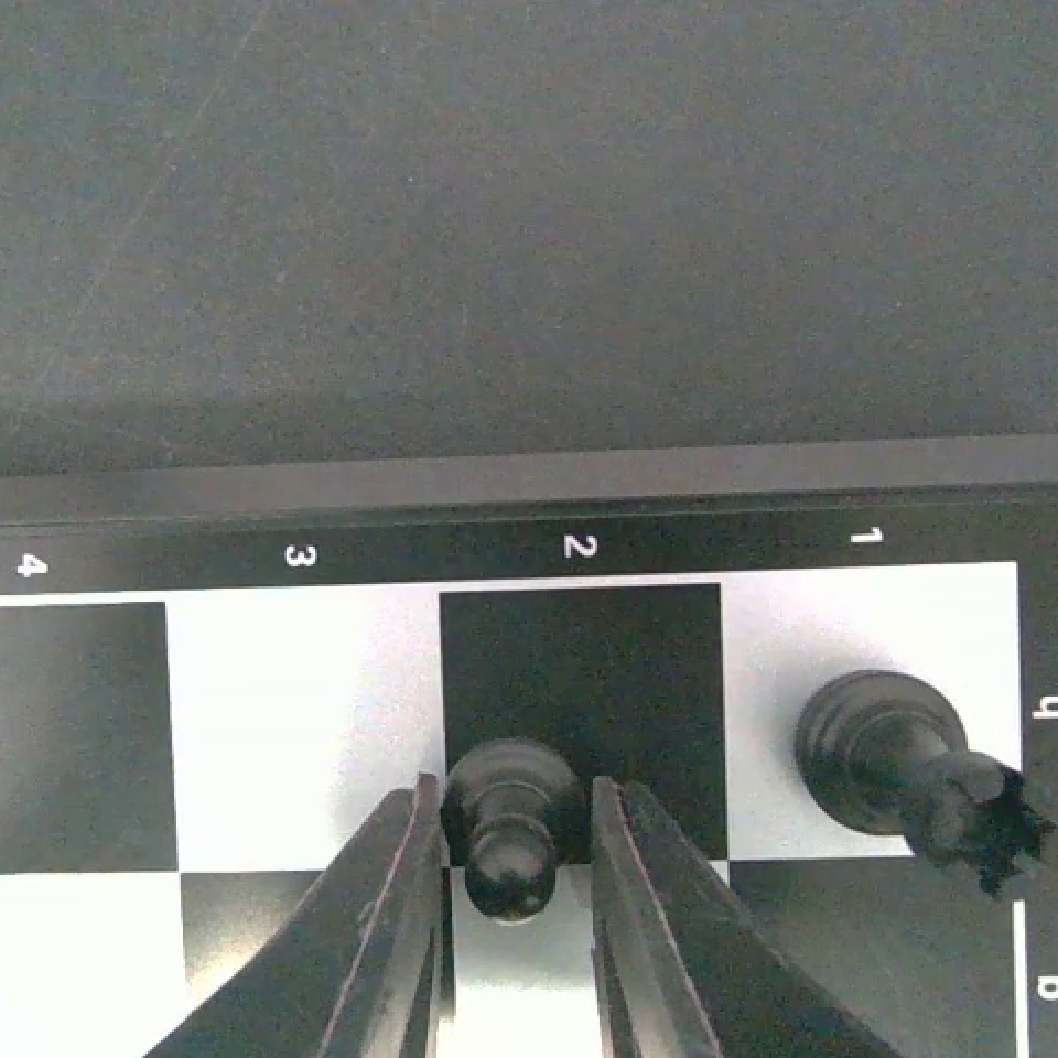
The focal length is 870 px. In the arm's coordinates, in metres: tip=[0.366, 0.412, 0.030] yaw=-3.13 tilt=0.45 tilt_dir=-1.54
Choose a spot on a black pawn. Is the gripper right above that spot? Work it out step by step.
Black pawn: at (512, 810)
Going straight down, the gripper lands at: (516, 832)
Gap right in the image ≈ 0.000 m
Gap up in the image ≈ 0.006 m
Image right, in the arm's axes = (cos(yaw), sin(yaw)) = (cos(-3.13), sin(-3.13)) = (-1.000, -0.012)
Image up, in the arm's axes = (-sin(yaw), cos(yaw)) = (0.012, -1.000)
Move = gap right * image right + gap up * image up = 0.000 * (-1.000, -0.012) + 0.006 * (0.012, -1.000) = (0.000, -0.006) m
Goal = tip + move = (0.366, 0.412) + (0.000, -0.006) = (0.366, 0.406) m
Distance to move = sqrt(0.000^2 + (-0.006)^2) = 0.006 m
Lined up (within 0.02 m)? 0.006 < 0.02, so yes
